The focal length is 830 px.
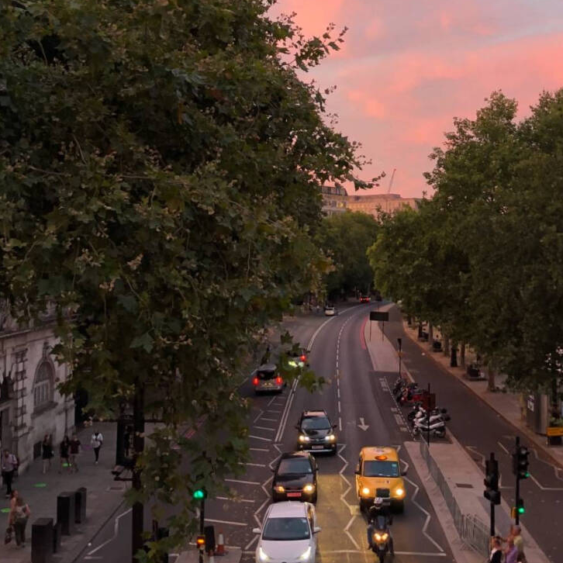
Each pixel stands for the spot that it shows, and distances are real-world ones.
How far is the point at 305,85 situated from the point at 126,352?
879 centimetres

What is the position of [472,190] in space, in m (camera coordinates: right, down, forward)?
(11.63, -5.54, 50.21)

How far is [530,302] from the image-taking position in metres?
34.6

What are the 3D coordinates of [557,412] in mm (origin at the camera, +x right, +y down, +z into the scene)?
(12129, 5764, 36386)

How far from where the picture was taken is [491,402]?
50713mm

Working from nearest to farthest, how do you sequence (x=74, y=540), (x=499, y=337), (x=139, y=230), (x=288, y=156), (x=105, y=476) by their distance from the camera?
(x=139, y=230), (x=288, y=156), (x=74, y=540), (x=105, y=476), (x=499, y=337)

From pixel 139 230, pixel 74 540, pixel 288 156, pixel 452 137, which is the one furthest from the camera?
pixel 452 137

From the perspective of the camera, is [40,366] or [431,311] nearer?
[40,366]

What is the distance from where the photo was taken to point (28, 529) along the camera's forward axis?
25582 mm

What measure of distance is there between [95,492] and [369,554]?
11.5 meters

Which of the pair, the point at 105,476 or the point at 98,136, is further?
the point at 105,476

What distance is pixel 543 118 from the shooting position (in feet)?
142

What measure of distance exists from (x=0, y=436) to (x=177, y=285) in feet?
81.3

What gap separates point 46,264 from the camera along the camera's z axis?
30.3 ft

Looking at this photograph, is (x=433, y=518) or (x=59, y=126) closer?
(x=59, y=126)

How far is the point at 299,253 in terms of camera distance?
33.8 feet

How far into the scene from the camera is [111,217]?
961 cm

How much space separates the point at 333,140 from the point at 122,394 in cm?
706

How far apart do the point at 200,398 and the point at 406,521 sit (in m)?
17.9

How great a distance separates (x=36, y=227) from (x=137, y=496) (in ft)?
10.7

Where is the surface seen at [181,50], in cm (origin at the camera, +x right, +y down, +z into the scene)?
(-134, -313, 1119)

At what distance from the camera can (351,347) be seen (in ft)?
254

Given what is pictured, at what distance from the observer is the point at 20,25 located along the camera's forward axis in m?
10.1
